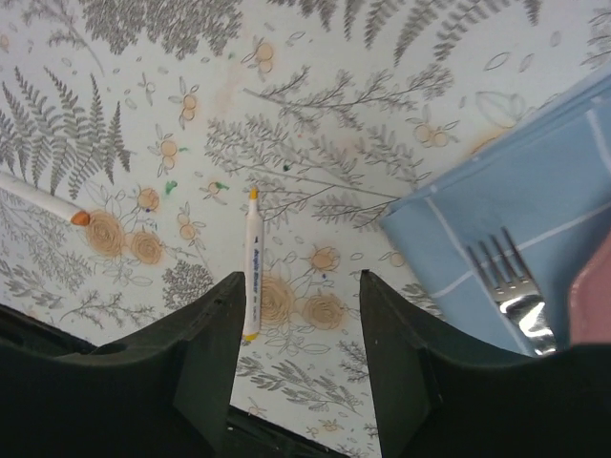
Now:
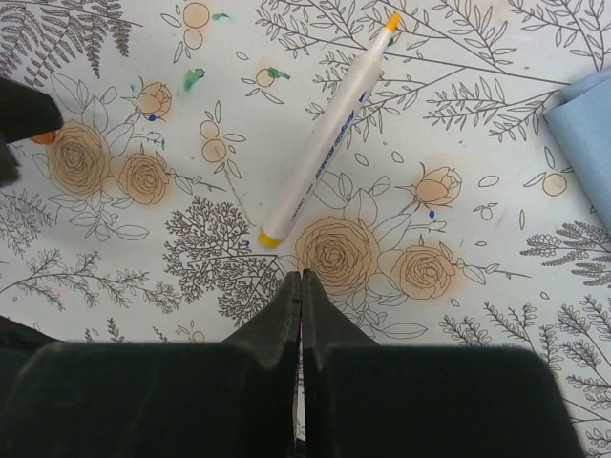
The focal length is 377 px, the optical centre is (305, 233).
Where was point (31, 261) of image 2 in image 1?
[81, 297]
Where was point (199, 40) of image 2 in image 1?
[171, 163]
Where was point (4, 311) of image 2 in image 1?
[66, 329]
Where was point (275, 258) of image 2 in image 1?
hidden
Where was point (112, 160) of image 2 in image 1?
[125, 235]
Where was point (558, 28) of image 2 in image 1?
[387, 163]
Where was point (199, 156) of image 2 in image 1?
[178, 235]
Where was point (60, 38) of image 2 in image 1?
[88, 159]
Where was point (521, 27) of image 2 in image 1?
[365, 162]
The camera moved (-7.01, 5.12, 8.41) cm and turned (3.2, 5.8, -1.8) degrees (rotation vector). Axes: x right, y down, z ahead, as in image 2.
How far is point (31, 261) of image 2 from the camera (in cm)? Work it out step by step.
Match in image 1: (81, 297)
Lens distortion: small
Without the rotation = (81, 297) rotated by (-3.2, -5.8, 1.8) degrees = (20, 316)
Parallax in y = 316 - 261 = 55 px
Pixels from centre = 316 - 233 = 83 px
Depth = (focal length × move down - pixels from centre × move ahead) / parallax = (377 × 5.12 - 83 × 8.41) / 55 = (1930.24 - 698.03) / 55 = 1232.21 / 55 = 22.4 cm
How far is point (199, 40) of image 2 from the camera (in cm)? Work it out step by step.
Match in image 1: (171, 163)
Lens distortion: small
Without the rotation = (171, 163) rotated by (-3.2, -5.8, 1.8) degrees = (130, 177)
Parallax in y = 177 - 40 = 137 px
Pixels from centre = 177 - 233 = -56 px
Depth = (focal length × move down - pixels from centre × move ahead) / parallax = (377 × 5.12 - (-56) × 8.41) / 137 = (1930.24 - (-470.96)) / 137 = 2401.2 / 137 = 17.5 cm
